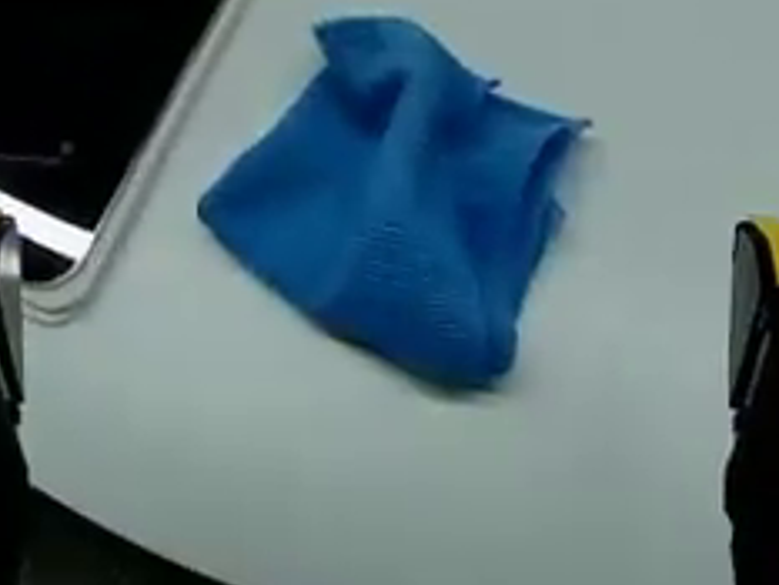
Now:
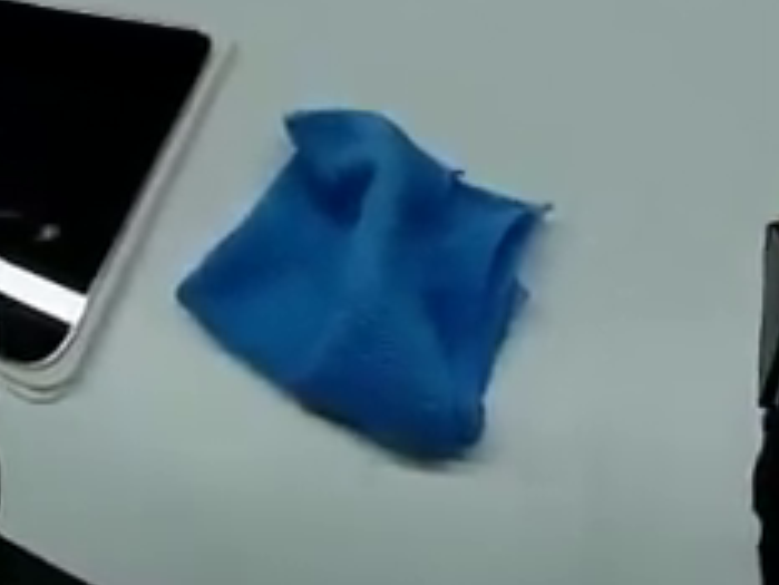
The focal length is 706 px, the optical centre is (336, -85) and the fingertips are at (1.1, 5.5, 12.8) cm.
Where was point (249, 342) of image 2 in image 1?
[270, 262]
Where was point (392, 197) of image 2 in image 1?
[424, 109]
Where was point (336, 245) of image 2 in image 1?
[364, 159]
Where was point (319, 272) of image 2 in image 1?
[345, 188]
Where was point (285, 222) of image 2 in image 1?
[312, 134]
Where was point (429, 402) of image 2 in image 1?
[458, 329]
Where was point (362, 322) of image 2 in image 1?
[389, 242]
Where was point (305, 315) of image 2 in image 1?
[330, 234]
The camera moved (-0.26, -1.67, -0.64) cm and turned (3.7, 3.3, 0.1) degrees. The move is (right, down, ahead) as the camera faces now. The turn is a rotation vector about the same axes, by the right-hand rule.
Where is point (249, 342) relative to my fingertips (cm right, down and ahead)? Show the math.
Same point in image 1: (270, 262)
Lens distortion: too large to triangulate
Estimated depth ~ 17.6 cm
Right of the camera ~ -2.5 cm
Down from the camera ~ 12.4 cm
Offset = (right, down, depth) - fingertips = (-2.5, 12.4, 17.6) - (1.1, 5.5, 12.8) = (-3.6, 6.9, 4.8) cm
Would closing now pinch that exact spot? no
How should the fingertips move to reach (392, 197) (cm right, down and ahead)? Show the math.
Same point in image 1: (424, 109)
Lens distortion: too large to triangulate
Estimated depth ~ 19.6 cm
Right of the camera ~ 1.7 cm
Down from the camera ~ 8.3 cm
Offset = (right, down, depth) - fingertips = (1.7, 8.3, 19.6) - (1.1, 5.5, 12.8) = (0.6, 2.8, 6.8) cm
Would closing now pinch that exact spot? no
